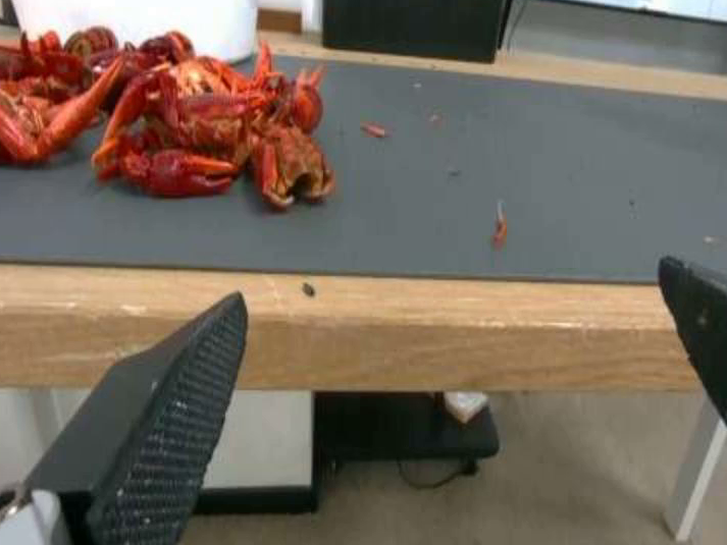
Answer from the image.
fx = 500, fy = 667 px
[request] Which is the far one, the surface at (442, 93) or the surface at (712, 324)?
[reply] The farther one is the surface at (442, 93).
[request] If you measured from the camera, would the surface at (310, 415) or the surface at (557, 12) be closer?
[reply] The surface at (310, 415) is in front.
[request] whether the surface at (712, 36) is farther from the viewer than the surface at (557, 505)
[reply] Yes.
[request] How far away does the surface at (656, 34) sit from the point where this was shot?
[reply] That's 103.6 inches.
